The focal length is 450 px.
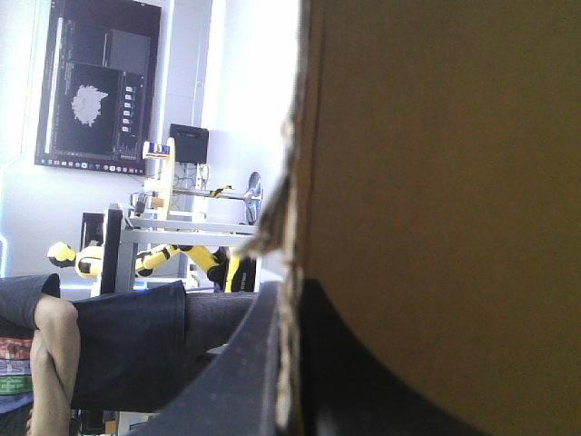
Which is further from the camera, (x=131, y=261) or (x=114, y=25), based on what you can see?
(x=114, y=25)

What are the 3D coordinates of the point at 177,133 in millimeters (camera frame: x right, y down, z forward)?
(-1088, -613, 4467)

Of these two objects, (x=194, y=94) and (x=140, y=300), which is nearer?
(x=140, y=300)

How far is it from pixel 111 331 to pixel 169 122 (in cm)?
354.3

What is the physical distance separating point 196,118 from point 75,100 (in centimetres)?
112.9

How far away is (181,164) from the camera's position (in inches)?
176.67

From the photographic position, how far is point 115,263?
60.30 inches

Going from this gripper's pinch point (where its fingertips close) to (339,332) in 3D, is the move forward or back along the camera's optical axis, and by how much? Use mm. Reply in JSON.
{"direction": "back", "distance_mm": 32}

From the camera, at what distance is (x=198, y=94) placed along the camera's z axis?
4.596 m

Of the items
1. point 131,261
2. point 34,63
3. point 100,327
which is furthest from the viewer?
point 34,63

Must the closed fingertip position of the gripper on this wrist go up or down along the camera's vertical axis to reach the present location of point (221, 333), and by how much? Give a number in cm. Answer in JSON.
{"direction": "down", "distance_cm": 37.8}

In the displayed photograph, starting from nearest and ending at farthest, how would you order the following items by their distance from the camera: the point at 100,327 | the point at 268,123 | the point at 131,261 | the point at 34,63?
the point at 100,327 → the point at 131,261 → the point at 268,123 → the point at 34,63

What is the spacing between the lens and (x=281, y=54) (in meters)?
2.669

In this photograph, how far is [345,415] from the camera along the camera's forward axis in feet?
0.203

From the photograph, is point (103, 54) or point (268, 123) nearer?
point (268, 123)

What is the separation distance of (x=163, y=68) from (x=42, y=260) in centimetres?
217.9

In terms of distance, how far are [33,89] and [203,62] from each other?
159.6 centimetres

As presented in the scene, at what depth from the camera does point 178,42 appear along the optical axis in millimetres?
4519

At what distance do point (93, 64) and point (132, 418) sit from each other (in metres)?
3.783

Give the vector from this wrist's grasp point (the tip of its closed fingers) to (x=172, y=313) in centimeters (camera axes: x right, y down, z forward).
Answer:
(-33.1, 31.1, 118.4)

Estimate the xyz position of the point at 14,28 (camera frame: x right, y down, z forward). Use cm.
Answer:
(-247.7, -152.3, 413.1)

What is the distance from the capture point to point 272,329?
91mm

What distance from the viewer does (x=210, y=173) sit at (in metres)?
4.423

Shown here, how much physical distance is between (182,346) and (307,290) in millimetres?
1285

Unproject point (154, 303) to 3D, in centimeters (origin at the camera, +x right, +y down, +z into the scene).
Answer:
(-38.7, 31.7, 132.1)

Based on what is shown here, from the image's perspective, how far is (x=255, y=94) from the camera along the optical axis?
123.92 inches

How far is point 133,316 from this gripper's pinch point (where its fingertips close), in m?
1.275
